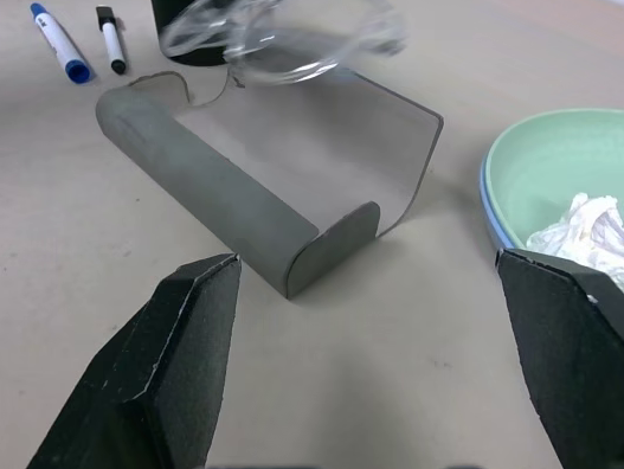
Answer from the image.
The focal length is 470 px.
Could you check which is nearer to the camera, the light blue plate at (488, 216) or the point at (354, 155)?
The light blue plate at (488, 216).
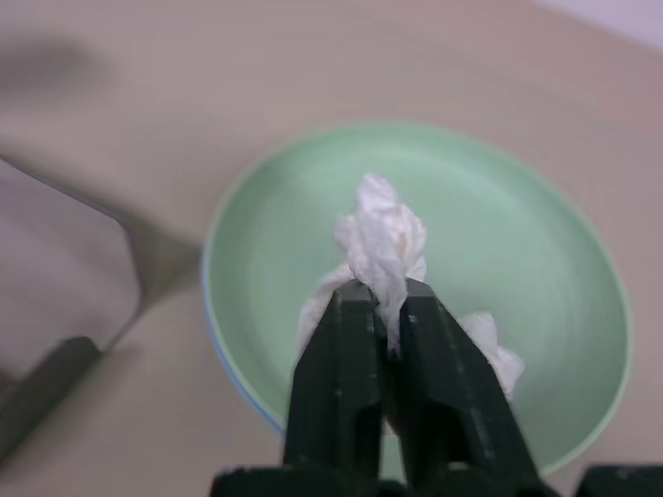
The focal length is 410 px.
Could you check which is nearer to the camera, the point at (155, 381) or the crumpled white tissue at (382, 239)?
The crumpled white tissue at (382, 239).
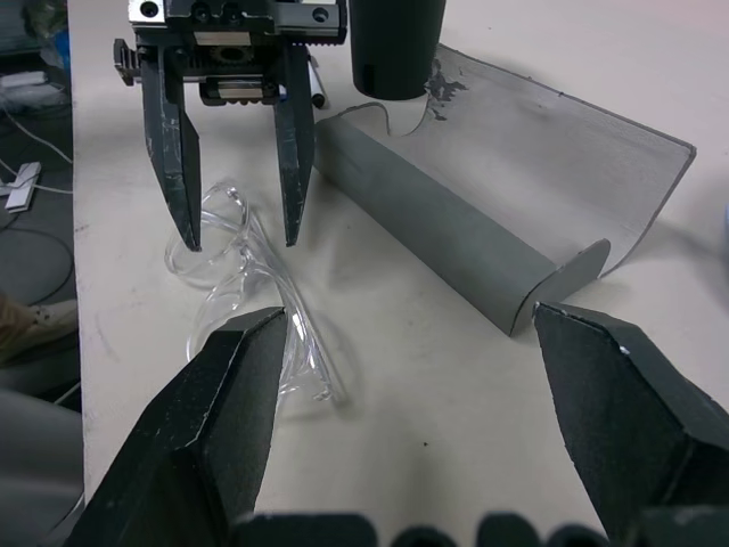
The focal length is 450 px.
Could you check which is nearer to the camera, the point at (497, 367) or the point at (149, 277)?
The point at (497, 367).
